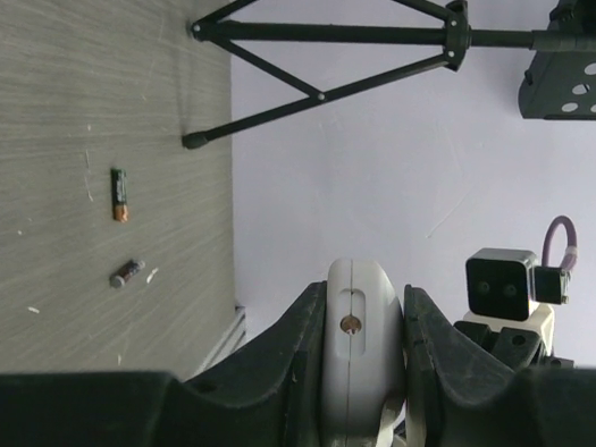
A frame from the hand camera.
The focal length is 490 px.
does the surface at (102, 301) sit further than 70 centimeters away from the lens
Answer:
Nope.
does the surface at (500, 26) sit further than 30 centimeters away from the lens
Answer:
Yep.
does the surface at (132, 304) sit further than 75 centimeters away from the lens
Answer:
Nope.
does the surface at (99, 82) sit further than 30 centimeters away from the lens
Answer:
Yep.
does the surface at (258, 9) sit further than 96 centimeters away from the lens
Answer:
Nope.
does the surface at (9, 3) sit further than 20 centimeters away from the lens
Answer:
Yep.
